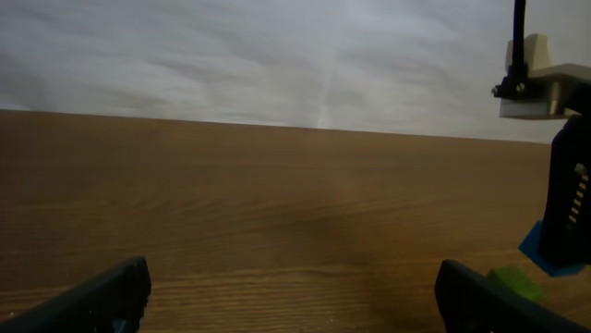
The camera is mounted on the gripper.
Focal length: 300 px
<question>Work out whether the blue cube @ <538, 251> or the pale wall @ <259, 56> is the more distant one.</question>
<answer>the pale wall</answer>
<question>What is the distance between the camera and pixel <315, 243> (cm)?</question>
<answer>36.3 centimetres</answer>
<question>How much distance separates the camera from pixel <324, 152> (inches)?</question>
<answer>23.0 inches</answer>
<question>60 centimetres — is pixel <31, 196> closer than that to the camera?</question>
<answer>yes</answer>
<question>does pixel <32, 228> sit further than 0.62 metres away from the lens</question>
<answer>no</answer>
